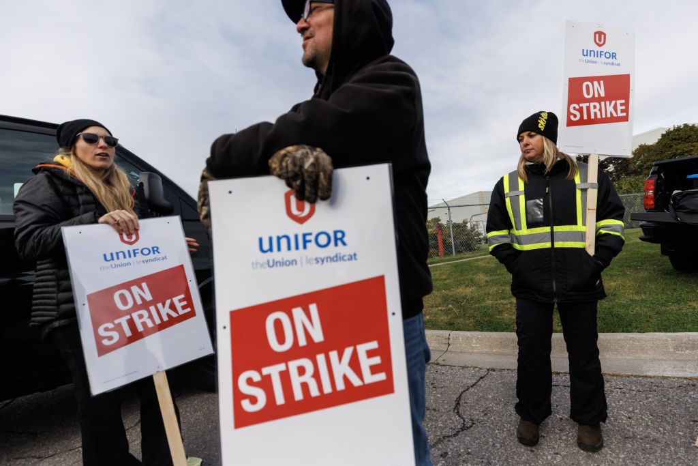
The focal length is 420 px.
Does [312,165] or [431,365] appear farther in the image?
[431,365]

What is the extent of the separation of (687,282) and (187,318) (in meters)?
5.69

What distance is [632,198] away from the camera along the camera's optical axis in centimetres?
1642

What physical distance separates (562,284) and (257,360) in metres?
1.91

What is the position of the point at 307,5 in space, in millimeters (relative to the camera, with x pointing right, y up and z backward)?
(-117, 636, -1189)

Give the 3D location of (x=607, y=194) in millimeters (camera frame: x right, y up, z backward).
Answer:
(1464, 220, -2408)

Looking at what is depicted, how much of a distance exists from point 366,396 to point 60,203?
185 cm

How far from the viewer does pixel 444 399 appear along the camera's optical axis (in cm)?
296

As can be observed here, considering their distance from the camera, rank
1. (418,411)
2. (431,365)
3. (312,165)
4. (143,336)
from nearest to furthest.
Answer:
(312,165) → (418,411) → (143,336) → (431,365)

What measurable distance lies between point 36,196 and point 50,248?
11.5 inches

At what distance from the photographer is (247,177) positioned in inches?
40.0

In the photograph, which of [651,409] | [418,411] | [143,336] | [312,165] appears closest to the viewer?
[312,165]

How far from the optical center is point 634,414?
2510 mm

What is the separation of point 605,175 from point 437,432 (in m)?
1.77

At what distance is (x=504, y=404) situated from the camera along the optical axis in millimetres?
2805

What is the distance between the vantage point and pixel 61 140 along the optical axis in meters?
2.22

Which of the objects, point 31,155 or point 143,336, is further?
point 31,155

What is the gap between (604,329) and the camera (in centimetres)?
367

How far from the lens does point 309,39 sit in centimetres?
121

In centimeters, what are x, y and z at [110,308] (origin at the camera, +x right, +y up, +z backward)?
(-109, -34, -194)

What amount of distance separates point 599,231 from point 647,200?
3.80 m

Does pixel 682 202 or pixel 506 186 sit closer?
pixel 506 186

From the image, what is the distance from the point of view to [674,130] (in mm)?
27641
